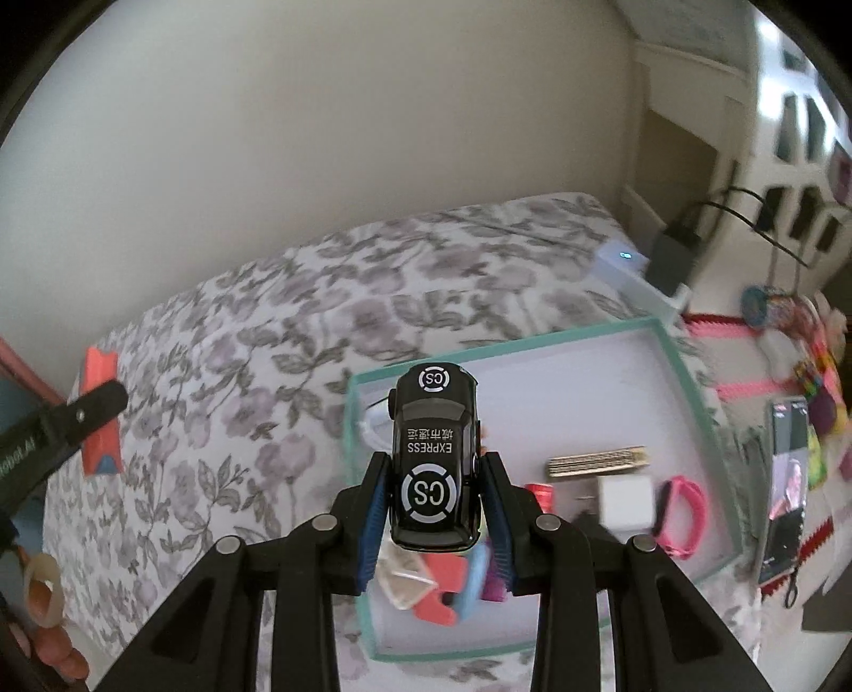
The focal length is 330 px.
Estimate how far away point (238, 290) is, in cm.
43.6
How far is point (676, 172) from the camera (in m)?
0.31
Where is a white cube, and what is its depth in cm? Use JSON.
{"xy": [623, 503], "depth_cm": 18.3}
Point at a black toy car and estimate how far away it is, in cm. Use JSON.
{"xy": [433, 457], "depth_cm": 10.0}
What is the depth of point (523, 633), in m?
0.17
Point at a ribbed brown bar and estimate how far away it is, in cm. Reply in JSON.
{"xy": [596, 460], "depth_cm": 20.9}
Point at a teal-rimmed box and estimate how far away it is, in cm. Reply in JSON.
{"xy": [683, 375], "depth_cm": 22.5}
